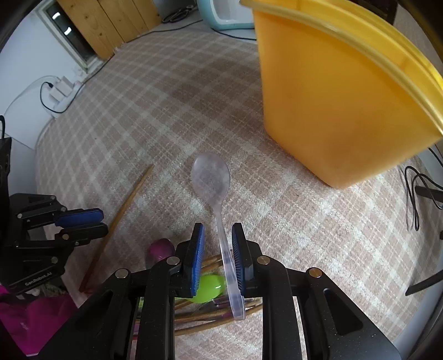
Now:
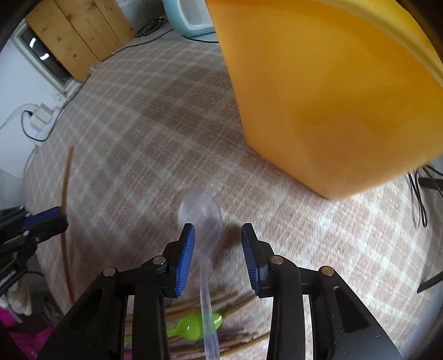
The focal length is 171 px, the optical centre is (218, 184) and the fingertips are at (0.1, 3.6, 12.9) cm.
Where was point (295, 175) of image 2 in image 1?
[304, 162]
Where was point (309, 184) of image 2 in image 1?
[315, 171]
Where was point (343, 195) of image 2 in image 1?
[343, 185]
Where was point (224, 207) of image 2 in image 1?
[241, 181]
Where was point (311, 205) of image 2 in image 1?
[315, 190]
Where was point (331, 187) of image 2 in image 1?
[333, 176]
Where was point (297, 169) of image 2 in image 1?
[306, 158]
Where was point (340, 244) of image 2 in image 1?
[338, 228]
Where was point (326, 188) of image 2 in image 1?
[329, 176]
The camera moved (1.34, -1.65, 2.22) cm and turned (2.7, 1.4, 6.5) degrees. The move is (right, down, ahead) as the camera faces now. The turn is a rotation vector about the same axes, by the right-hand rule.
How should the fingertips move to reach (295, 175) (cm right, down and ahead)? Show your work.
Match in image 1: (304, 162)
Lens distortion: too large to triangulate
Depth: about 13.6 cm
Right of the camera: about 6.6 cm
Down from the camera: about -0.7 cm
From the fingertips = (right, down, depth) - fingertips = (6.6, -0.7, 13.6) - (0.1, 3.6, 12.9) = (6.5, -4.3, 0.7) cm
Between the fingers? no
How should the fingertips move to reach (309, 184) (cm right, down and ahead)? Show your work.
Match in image 1: (315, 171)
Lens distortion: too large to triangulate
Depth: about 12.9 cm
Right of the camera: about 7.7 cm
Down from the camera: about 0.0 cm
From the fingertips = (right, down, depth) - fingertips = (7.7, 0.0, 12.9) - (0.1, 3.6, 12.9) = (7.6, -3.6, 0.0) cm
Between the fingers? no
